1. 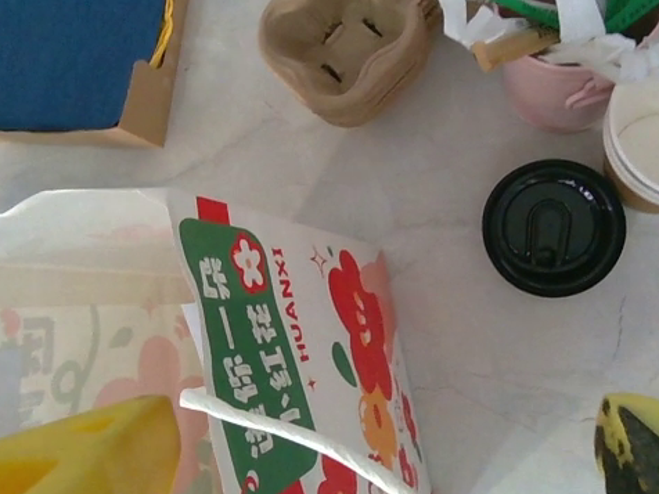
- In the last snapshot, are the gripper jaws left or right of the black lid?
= left
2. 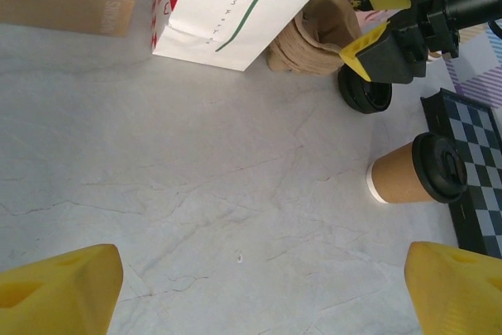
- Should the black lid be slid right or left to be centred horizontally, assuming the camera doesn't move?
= left
